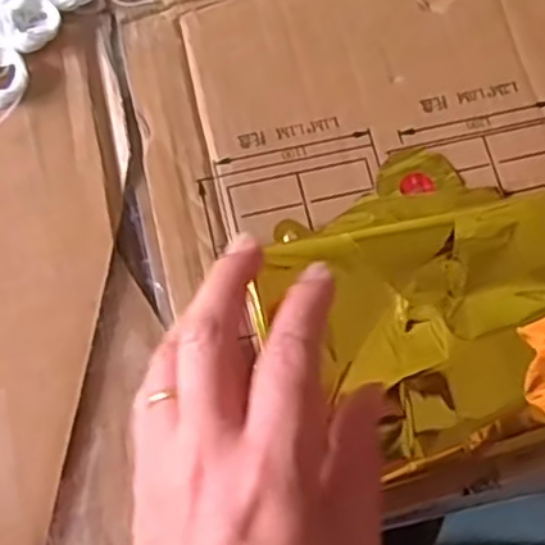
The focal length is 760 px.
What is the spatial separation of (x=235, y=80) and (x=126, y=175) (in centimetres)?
6.8

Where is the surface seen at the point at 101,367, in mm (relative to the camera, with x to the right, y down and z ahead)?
(-71, 39, 325)

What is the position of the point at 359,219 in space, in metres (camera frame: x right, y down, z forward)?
(0.038, -0.023, 0.334)

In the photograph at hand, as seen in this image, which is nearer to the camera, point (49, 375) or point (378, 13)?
point (49, 375)

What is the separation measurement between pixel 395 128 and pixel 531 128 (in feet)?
0.211

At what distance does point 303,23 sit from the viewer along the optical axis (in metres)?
0.361

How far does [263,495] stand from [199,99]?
0.624ft

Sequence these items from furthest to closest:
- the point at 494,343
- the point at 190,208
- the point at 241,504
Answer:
the point at 190,208, the point at 494,343, the point at 241,504

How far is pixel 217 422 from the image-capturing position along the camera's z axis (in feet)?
0.811

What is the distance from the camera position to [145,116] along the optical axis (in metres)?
0.352

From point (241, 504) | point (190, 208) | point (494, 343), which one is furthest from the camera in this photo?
point (190, 208)

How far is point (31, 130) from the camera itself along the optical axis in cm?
34.8

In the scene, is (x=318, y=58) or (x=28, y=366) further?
(x=318, y=58)

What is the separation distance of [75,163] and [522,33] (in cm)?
22.4

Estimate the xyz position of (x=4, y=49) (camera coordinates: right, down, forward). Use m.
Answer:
(-0.125, -0.104, 0.350)

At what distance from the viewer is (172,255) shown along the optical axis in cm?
33.6

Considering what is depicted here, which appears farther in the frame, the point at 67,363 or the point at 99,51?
the point at 99,51

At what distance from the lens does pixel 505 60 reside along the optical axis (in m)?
0.361

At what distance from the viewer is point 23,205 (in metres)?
0.339

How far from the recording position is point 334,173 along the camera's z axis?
347 mm

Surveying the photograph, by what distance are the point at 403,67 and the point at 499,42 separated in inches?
1.98

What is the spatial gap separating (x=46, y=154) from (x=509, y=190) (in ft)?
0.695

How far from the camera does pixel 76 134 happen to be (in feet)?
1.145
